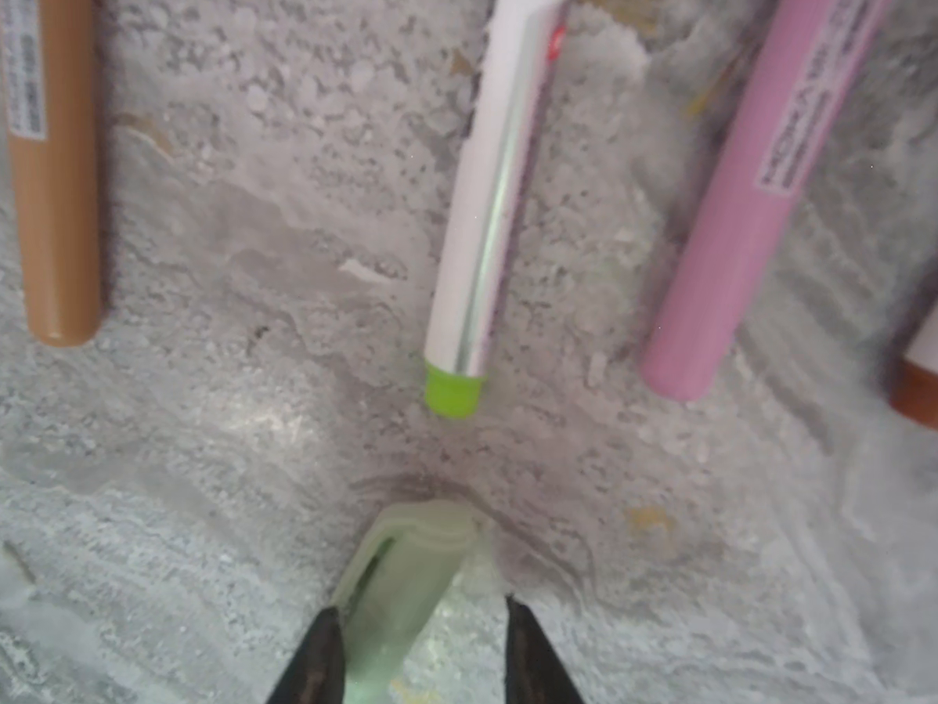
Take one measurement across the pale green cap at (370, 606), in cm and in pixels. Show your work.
True size ≈ 1.8 cm
Edge pixels: (337, 585), (418, 636)
Size in the image = √((418 - 337)² + (636 - 585)²) = 96 px
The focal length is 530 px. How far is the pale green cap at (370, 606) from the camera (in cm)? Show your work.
Distance = focal length × true size / size in the image = 530 × 1.8 / 96 = 9.9 cm
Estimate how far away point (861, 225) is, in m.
0.080
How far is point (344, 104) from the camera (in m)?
0.078
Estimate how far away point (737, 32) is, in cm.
7.2
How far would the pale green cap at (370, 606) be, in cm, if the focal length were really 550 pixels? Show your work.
Distance = focal length × true size / size in the image = 550 × 1.8 / 96 = 10.3 cm
